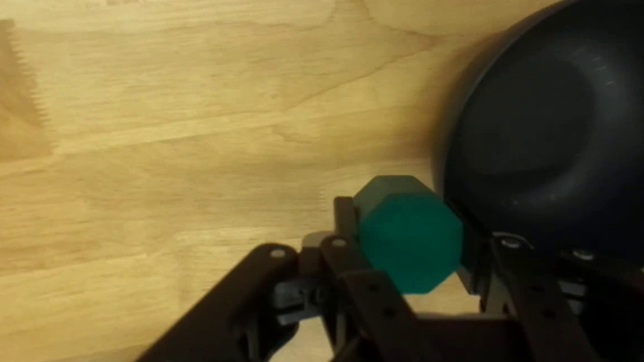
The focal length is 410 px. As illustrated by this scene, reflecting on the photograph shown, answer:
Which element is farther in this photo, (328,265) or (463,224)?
(463,224)

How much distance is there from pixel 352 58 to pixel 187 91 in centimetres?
9.9

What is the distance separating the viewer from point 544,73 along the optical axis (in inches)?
10.05

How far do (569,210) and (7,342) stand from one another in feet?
1.333

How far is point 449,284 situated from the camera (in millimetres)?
322

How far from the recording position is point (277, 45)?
237mm

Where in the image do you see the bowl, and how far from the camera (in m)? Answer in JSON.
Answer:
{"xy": [528, 117], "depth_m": 0.269}

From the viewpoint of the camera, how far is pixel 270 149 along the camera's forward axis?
261 millimetres

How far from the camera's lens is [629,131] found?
262mm

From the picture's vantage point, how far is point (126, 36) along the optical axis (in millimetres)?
226

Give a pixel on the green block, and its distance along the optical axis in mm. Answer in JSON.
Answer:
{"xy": [411, 242], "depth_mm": 149}

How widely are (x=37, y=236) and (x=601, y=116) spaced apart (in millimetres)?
374

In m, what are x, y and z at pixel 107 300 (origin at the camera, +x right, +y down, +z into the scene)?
(-0.152, 0.084, 0.292)

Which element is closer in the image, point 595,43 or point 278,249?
point 278,249

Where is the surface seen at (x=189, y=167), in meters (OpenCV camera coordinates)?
(-0.084, -0.008, 0.260)

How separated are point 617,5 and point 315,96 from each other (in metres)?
0.164

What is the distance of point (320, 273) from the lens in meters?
0.119

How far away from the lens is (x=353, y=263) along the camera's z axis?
115 millimetres
